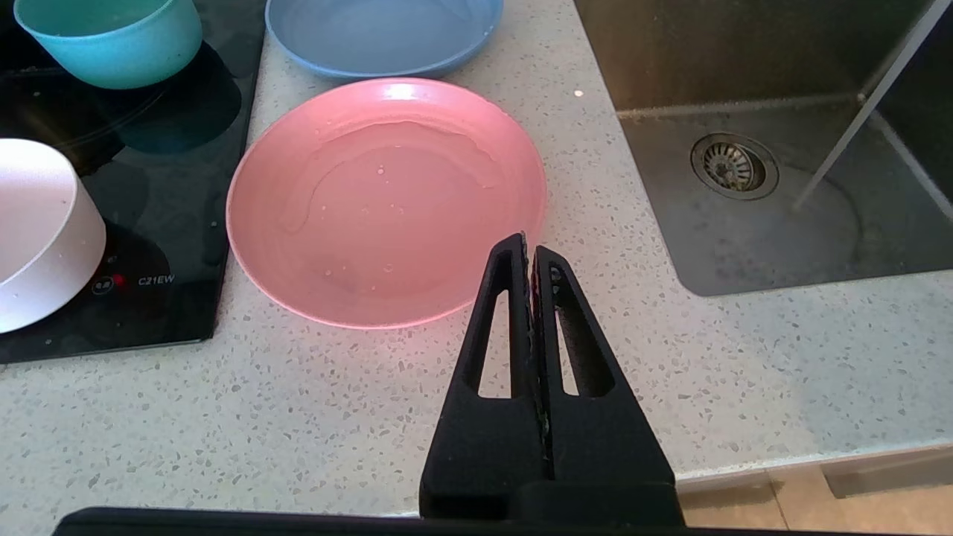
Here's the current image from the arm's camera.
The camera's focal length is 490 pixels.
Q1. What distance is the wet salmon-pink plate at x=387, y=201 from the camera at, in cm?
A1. 33.2 centimetres

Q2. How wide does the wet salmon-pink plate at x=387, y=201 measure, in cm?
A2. 19.4 centimetres

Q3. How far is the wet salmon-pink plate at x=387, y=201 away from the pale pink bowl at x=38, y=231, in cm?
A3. 22.6 centimetres

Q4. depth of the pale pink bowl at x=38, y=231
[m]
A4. 0.310 metres

